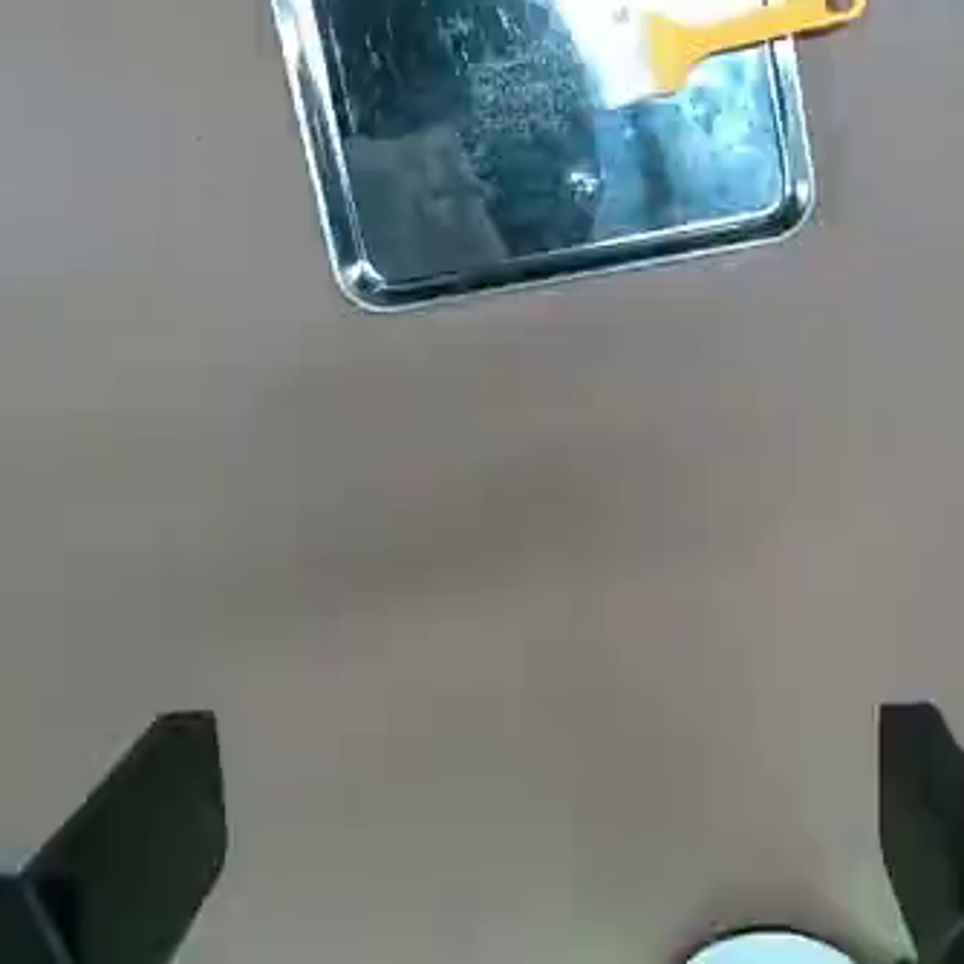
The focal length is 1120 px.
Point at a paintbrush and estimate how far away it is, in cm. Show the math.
Location: (748, 33)
Opposite edges: (649, 53), (854, 19)
Size in the image = √((854 − 649)² + (53 − 19)²) = 208 px
Actual size ≈ 10.8 cm
Distance from the camera = focal length × actual size / size in the image = 1120 × 10.8 / 208 = 58.2 cm
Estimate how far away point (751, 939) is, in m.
0.686
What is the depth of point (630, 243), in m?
0.621
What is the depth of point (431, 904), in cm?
70.3
